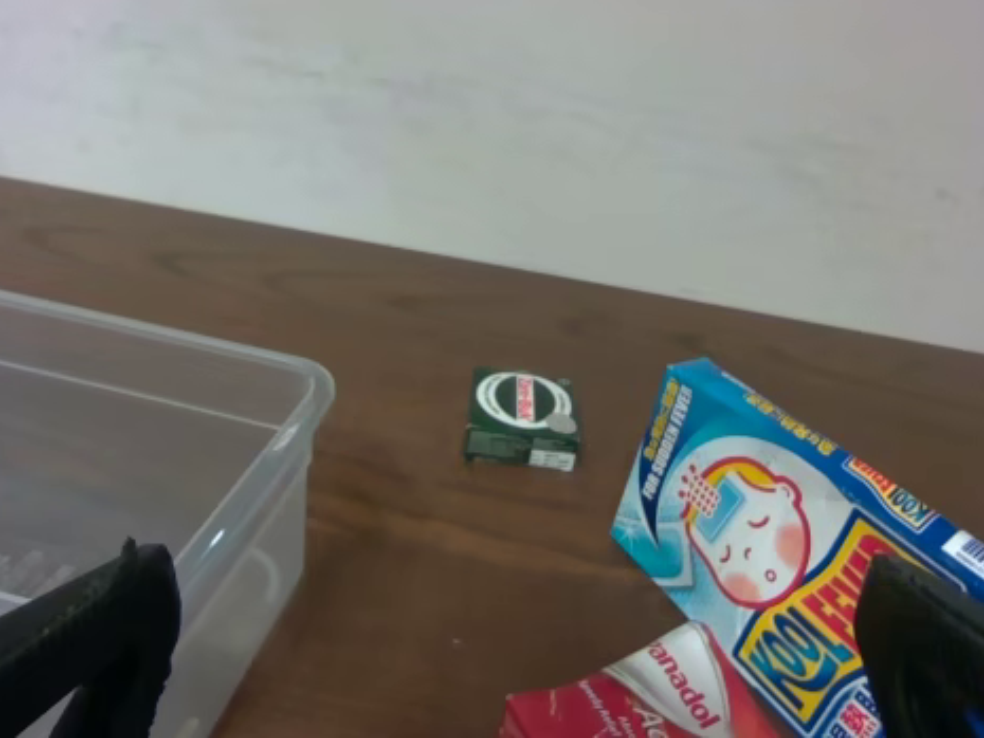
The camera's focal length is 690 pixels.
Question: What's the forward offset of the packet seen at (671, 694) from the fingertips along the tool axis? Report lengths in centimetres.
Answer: 9

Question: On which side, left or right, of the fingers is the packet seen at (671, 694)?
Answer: right

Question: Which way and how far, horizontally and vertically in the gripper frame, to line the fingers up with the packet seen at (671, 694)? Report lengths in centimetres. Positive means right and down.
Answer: [5, 13]

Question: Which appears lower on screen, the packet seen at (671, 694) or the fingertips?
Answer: the packet seen at (671, 694)

